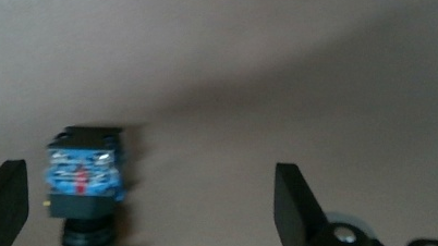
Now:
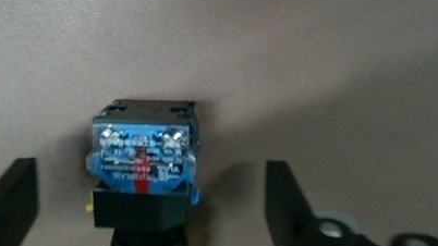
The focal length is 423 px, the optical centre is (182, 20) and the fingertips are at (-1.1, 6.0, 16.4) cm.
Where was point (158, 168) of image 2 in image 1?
[91, 178]
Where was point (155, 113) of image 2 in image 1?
[91, 140]
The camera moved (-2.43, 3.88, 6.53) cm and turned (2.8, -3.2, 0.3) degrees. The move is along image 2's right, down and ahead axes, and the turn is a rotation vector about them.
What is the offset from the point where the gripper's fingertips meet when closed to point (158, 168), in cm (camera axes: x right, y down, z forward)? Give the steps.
Match in image 1: (91, 178)
Lens distortion: small
Corrected for the turn = (91, 178) rotated by (-2.8, 3.2, -0.3) degrees = (115, 201)
Parallax in x = 115 - 158 = -43 px
Pixels from centre = 115 - 182 = -67 px
Depth = (focal length · move right - pixels from centre · move ahead) / parallax = (423 · (-2.43) - (-67) · 6.53) / (-43) = (-1027.89 - (-437.51)) / (-43) = -590.38 / (-43) = 13.7 cm
Right of the camera = (x - centre x) · depth / focal length = (158 - 182) · 13.7 / 423 = -0.8 cm
Down from the camera = (y - centre y) · depth / focal length = (168 - 20) · 13.7 / 423 = 4.8 cm
Offset = (right, down, depth) - fingertips = (-0.8, 4.8, 13.7) - (-1.1, 6.0, 16.4) = (0.3, -1.2, -2.7) cm
Would the fingertips close on that exact spot? maybe
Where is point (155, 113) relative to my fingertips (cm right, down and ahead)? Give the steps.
Match in image 1: (91, 140)
Lens distortion: small
Corrected for the turn = (91, 140) rotated by (-2.8, 3.2, -0.3) degrees = (115, 162)
Parallax in y = 162 - 113 = 49 px
Pixels from centre = 162 - 20 = 142 px
Depth = (focal length · move down - pixels from centre · move ahead) / parallax = (423 · 3.88 - 142 · 6.53) / 49 = (1641.24 - 927.26) / 49 = 713.98 / 49 = 14.6 cm
Right of the camera = (x - centre x) · depth / focal length = (155 - 182) · 14.6 / 423 = -0.9 cm
Down from the camera = (y - centre y) · depth / focal length = (113 - 20) · 14.6 / 423 = 3.2 cm
Offset = (right, down, depth) - fingertips = (-0.9, 3.2, 14.6) - (-1.1, 6.0, 16.4) = (0.2, -2.8, -1.8) cm
Would the fingertips close on that exact spot? no
